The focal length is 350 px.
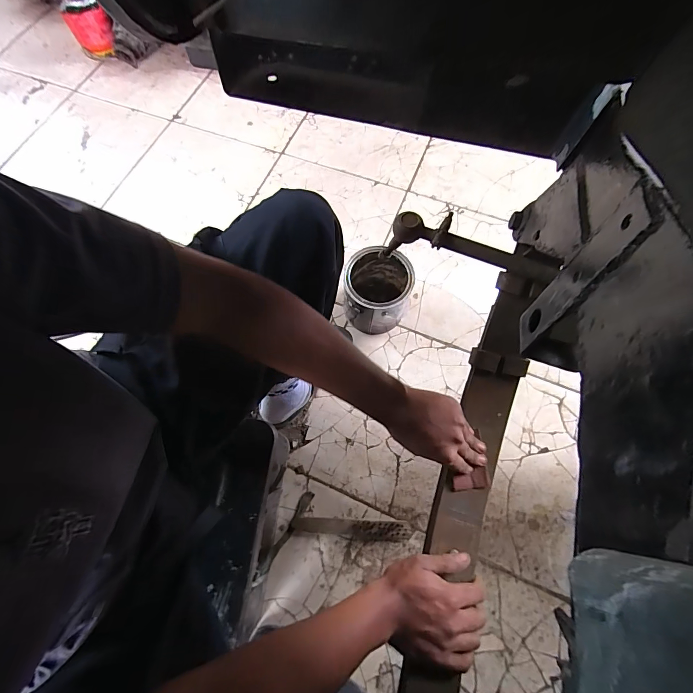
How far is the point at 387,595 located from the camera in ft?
1.456

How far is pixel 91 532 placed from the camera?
0.293 m

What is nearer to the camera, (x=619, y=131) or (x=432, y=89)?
(x=619, y=131)

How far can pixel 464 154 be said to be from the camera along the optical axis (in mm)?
1062

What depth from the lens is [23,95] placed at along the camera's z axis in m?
1.064

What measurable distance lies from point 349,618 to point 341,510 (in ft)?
1.105

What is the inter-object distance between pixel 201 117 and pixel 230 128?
0.095 m

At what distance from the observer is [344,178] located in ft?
3.374

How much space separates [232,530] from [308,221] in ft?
1.473

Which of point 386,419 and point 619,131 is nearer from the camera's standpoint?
point 619,131

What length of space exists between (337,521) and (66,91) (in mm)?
1515

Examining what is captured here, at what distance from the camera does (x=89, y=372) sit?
0.889 feet

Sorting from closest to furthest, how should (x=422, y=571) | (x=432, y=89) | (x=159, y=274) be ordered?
(x=159, y=274), (x=432, y=89), (x=422, y=571)

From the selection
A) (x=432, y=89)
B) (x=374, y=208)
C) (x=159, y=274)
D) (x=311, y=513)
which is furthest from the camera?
(x=374, y=208)

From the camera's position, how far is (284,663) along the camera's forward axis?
12.50 inches

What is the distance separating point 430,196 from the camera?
3.325 feet

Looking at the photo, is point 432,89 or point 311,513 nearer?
point 432,89

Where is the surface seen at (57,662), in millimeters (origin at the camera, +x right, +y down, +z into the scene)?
(-259, 283, 310)

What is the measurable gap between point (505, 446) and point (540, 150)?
593mm

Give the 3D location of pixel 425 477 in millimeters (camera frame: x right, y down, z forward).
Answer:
(166, 277, 764)

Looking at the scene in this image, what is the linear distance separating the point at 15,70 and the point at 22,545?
1638 mm

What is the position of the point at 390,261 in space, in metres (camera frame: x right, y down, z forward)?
(0.100, -0.198, 0.808)

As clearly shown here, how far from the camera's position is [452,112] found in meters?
0.388
